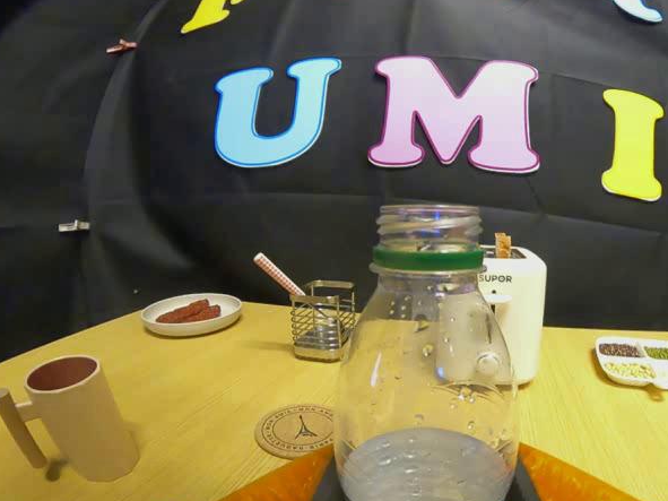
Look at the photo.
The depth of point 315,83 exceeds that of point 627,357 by 407 millimetres.
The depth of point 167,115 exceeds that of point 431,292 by 824 millimetres.
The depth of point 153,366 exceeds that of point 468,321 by 364 millimetres.
